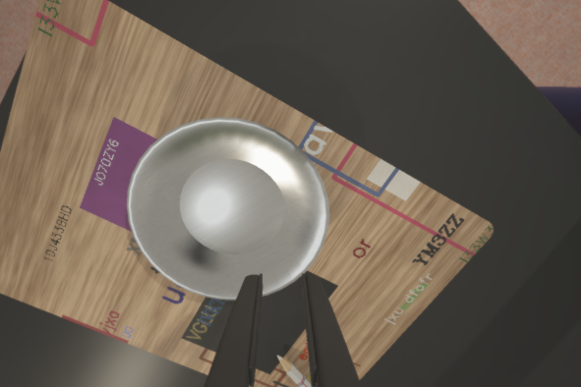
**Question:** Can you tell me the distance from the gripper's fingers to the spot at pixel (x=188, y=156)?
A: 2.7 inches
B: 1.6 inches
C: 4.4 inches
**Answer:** C

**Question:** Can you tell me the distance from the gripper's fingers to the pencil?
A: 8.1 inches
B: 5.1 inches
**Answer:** A

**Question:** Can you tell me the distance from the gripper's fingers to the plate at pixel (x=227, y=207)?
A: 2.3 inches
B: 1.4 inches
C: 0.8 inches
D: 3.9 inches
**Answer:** D

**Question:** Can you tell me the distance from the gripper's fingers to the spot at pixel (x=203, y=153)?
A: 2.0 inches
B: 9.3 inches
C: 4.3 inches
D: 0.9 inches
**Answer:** C

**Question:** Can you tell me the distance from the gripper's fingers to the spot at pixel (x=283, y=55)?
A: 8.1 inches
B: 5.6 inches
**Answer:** B

